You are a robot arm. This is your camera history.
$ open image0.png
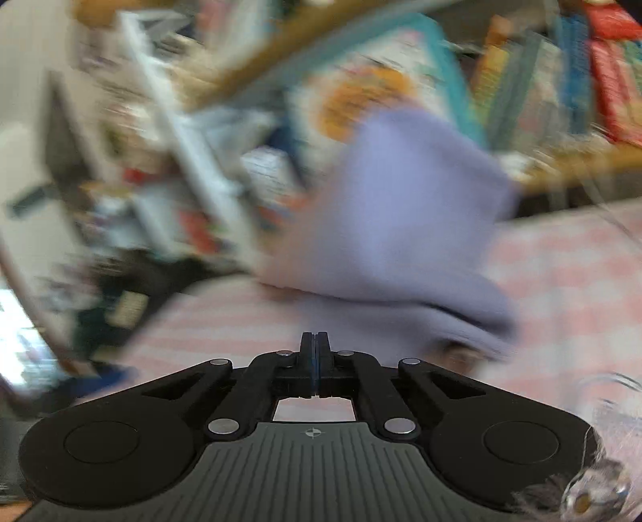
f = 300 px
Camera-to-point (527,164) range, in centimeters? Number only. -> 28.1
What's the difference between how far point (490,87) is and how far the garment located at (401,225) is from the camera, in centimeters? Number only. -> 5.0
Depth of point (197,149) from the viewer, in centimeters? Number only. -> 47.3
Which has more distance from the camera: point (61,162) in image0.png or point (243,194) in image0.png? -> point (61,162) in image0.png
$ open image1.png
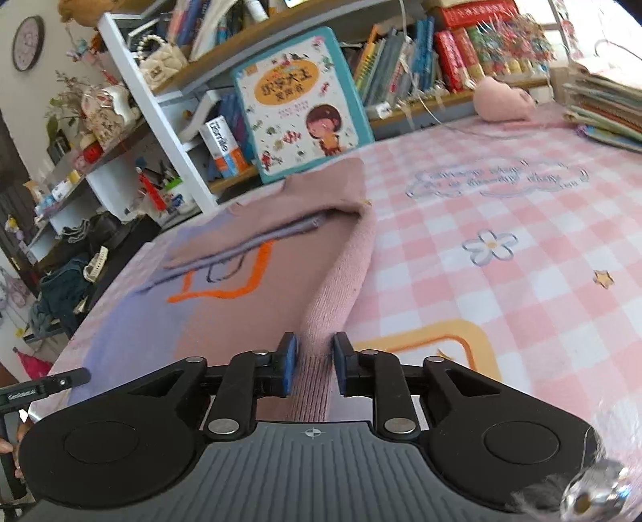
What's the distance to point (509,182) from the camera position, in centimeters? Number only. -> 25.1
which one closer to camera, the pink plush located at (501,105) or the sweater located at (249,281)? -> sweater
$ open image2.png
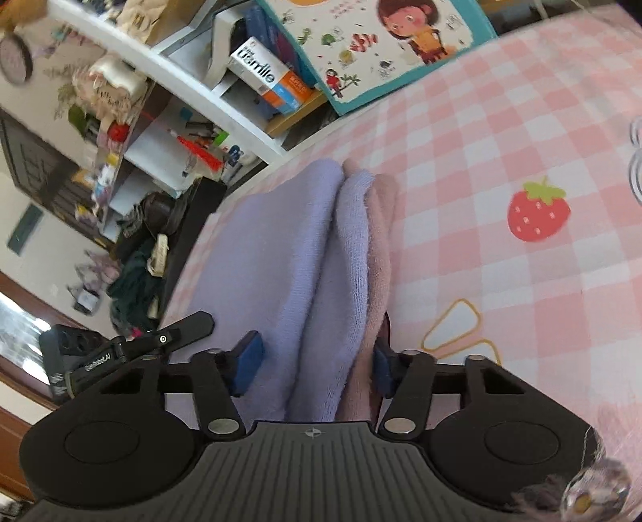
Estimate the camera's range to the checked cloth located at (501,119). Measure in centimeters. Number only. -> 17.0
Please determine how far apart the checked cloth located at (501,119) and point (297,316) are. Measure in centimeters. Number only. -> 20.3
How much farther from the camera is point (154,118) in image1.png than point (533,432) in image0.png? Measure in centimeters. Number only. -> 52.1
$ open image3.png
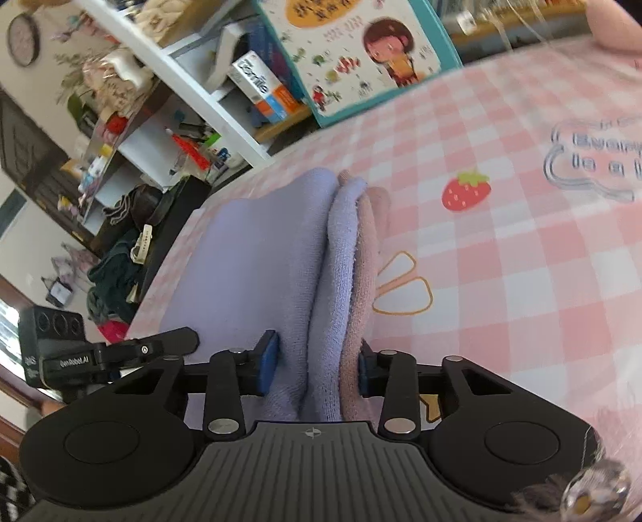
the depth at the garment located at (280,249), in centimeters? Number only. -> 17.2
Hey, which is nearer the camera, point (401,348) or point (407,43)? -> point (401,348)
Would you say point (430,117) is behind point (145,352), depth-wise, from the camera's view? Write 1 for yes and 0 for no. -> 1
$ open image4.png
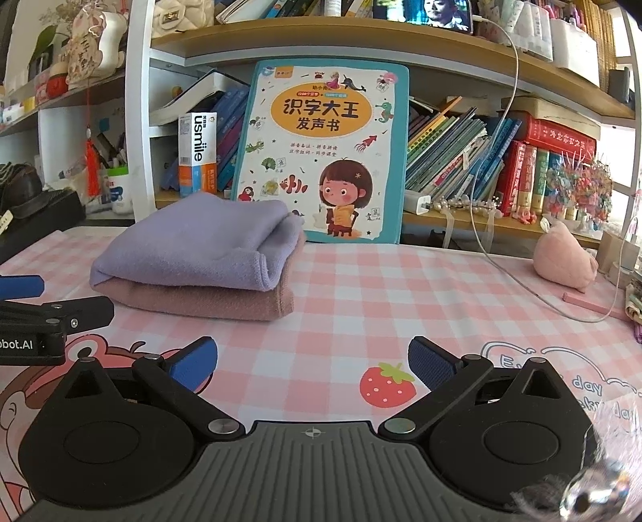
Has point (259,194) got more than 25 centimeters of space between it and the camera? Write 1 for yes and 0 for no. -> 1
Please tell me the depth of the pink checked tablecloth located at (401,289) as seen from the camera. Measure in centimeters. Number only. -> 30.1
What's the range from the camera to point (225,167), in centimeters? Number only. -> 49.2
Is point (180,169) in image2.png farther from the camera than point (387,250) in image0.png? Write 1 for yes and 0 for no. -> 1
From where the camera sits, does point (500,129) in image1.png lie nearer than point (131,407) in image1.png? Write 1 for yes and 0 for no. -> 0
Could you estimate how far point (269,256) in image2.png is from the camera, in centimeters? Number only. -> 17.5
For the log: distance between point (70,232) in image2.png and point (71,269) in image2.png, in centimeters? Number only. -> 32.4
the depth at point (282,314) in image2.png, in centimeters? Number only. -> 13.8
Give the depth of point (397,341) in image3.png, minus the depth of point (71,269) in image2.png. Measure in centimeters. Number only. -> -181.9
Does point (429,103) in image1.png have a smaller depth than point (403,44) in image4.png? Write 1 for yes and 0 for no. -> 0
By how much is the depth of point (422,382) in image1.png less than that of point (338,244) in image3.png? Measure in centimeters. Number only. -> 5.5
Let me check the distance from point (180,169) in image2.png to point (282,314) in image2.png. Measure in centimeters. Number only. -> 84.0
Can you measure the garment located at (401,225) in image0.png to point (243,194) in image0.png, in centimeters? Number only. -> 38.6
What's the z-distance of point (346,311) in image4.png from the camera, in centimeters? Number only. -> 26.3
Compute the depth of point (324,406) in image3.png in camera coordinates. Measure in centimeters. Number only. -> 10.5
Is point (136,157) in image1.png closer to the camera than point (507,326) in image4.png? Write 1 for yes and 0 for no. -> 0
